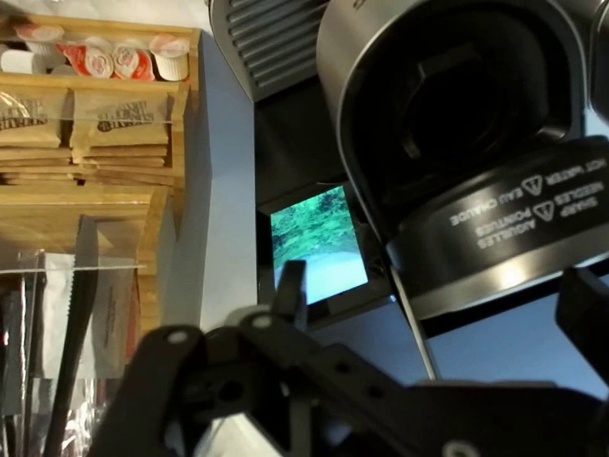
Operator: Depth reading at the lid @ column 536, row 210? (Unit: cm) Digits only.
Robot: 12.8
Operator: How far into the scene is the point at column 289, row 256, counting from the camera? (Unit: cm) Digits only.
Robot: 29.8
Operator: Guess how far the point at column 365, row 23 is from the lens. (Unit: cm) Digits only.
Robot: 21.0
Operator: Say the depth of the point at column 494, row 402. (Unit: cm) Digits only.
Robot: 8.8
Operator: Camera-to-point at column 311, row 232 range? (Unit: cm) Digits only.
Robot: 30.4
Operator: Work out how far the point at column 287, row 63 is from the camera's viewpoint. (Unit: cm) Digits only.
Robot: 44.3
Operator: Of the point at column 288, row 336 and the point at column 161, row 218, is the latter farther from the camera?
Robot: yes
